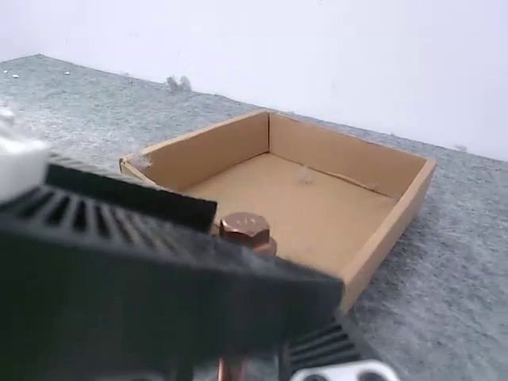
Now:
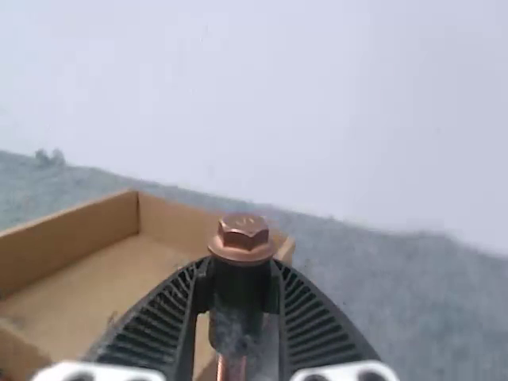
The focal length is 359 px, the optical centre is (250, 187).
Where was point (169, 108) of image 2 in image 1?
[294, 30]
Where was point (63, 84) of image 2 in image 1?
[193, 10]
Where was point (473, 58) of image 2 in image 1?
out of view
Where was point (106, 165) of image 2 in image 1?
[230, 91]
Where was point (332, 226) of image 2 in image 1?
[462, 157]
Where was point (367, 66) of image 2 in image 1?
out of view
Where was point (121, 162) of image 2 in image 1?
[243, 88]
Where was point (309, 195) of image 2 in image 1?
[439, 123]
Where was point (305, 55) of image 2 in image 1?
out of view
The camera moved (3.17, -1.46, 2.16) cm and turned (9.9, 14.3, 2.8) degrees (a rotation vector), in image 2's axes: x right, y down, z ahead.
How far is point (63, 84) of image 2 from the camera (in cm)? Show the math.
In image 1: (193, 10)
Lens distortion: small
Without the rotation = (193, 10) rotated by (-9.9, -14.3, -2.8) degrees = (95, 77)
Parallax in x = 95 - 63 = 32 px
Pixels from centre = 95 - 250 = -155 px
Depth = (focal length × move right - pixels from centre × move ahead) / parallax = (359 × 3.17 - (-155) × 2.16) / 32 = (1138.03 - (-334.8)) / 32 = 1472.83 / 32 = 46.0 cm
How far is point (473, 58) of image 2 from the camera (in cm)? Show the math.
In image 1: out of view, so can't triangulate
Depth by eye ≈ 34.3 cm
